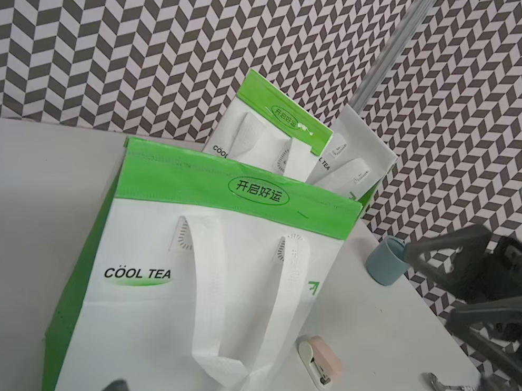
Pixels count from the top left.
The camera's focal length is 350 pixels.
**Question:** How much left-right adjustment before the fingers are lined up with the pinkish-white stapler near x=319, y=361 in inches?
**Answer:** 1.6 right

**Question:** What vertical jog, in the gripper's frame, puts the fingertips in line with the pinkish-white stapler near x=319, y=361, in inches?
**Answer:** 12.7 down

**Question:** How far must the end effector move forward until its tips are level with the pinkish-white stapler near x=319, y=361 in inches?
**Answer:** 10.5

